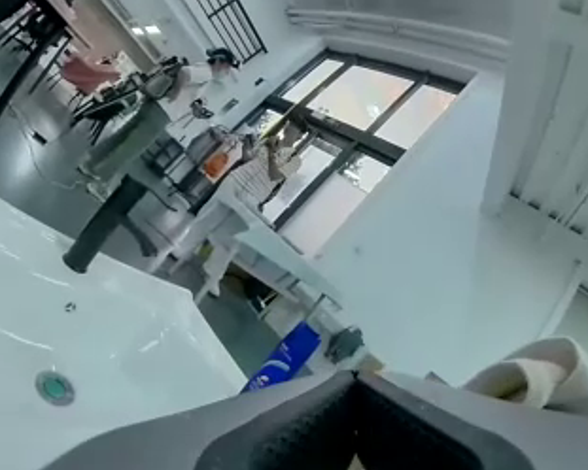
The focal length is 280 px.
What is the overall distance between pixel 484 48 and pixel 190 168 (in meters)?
5.292

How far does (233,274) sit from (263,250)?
1518 mm

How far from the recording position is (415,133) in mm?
3803

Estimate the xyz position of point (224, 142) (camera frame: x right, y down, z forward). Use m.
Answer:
(-1.250, -1.607, 4.928)

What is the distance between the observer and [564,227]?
2.297 meters

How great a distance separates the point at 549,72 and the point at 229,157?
4392 millimetres

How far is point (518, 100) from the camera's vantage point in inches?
58.95

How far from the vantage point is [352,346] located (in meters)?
2.731

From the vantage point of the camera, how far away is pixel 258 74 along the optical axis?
547.9 centimetres

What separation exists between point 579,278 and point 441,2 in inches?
175.71

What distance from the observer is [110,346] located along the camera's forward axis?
0.441 m

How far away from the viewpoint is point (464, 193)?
9.527ft

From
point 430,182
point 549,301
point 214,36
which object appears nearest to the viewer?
point 549,301

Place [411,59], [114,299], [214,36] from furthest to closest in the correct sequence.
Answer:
[214,36]
[411,59]
[114,299]

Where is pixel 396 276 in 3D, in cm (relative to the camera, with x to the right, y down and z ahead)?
(109.2, 45.7, 292.4)

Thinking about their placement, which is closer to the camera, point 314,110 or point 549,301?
point 549,301

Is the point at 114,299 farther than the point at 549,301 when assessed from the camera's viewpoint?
No

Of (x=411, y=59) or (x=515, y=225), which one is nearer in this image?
(x=515, y=225)

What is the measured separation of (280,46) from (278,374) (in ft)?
22.119

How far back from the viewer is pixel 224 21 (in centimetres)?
491.2

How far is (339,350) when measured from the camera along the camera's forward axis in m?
2.712

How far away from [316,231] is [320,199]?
495 mm

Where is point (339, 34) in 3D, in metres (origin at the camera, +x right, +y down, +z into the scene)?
(0.766, -4.051, 5.012)
